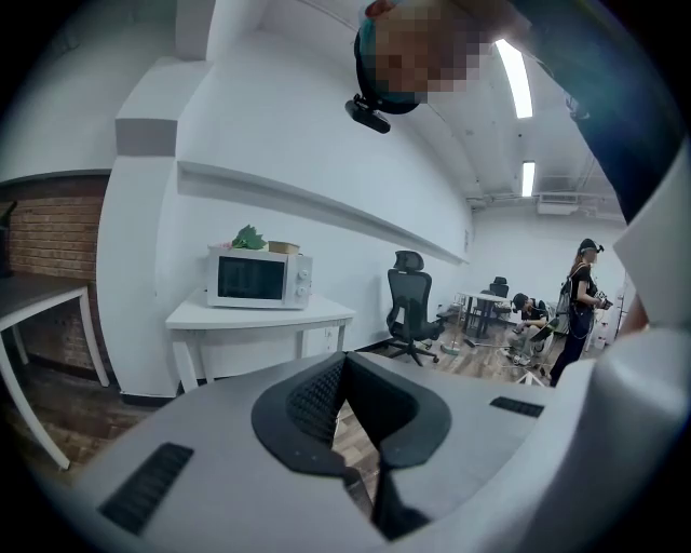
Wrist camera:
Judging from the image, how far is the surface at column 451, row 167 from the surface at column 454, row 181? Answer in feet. 1.3
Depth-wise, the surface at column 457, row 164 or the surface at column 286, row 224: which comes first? surface at column 286, row 224
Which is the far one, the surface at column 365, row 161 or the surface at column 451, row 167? surface at column 451, row 167
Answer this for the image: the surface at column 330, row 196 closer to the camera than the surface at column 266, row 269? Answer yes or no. No
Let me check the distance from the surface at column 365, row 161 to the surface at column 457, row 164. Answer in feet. 7.9
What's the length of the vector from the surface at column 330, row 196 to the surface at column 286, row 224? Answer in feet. 1.3
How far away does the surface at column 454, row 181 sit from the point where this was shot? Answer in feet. 9.2
